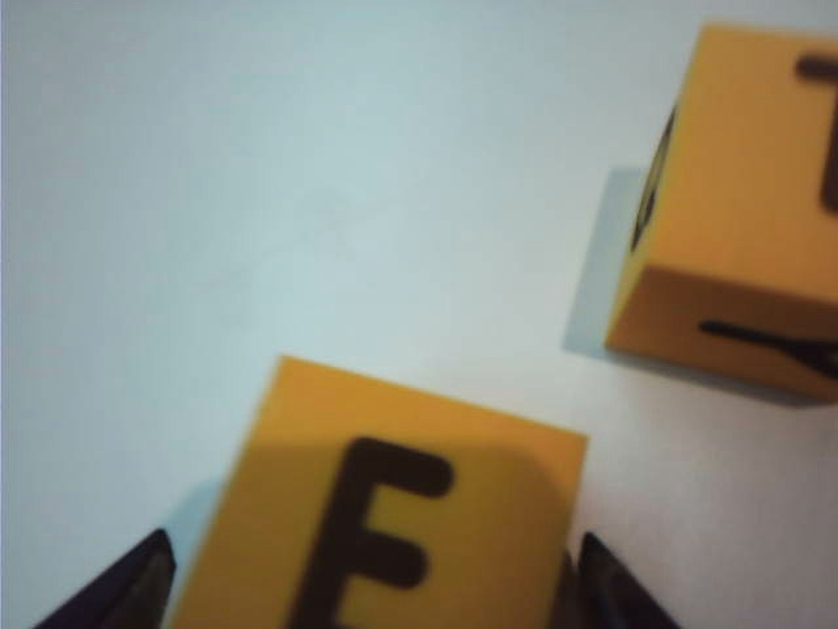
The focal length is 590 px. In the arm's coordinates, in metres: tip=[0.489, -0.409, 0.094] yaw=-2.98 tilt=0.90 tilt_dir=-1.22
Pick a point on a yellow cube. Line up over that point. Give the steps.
Yellow cube: at (728, 288)
Where the gripper would land: (372, 554)
Error right in the image ≈ 0.058 m
Error up in the image ≈ 0.040 m
Image right, in the arm's axes = (cos(yaw), sin(yaw)) = (cos(-2.98), sin(-2.98)) = (-0.987, -0.161)
Image up, in the arm's axes = (-sin(yaw), cos(yaw)) = (0.161, -0.987)
Move = error right × image right + error up × image up = 0.058 × (-0.987, -0.161) + 0.040 × (0.161, -0.987) = (-0.051, -0.049) m
Goal = tip + move = (0.489, -0.409) + (-0.051, -0.049) = (0.438, -0.458) m
Length of the move = √((-0.051)² + (-0.049)²) = 0.071 m
Already lined up (within 0.02 m)? 0.071 ≥ 0.02, so no
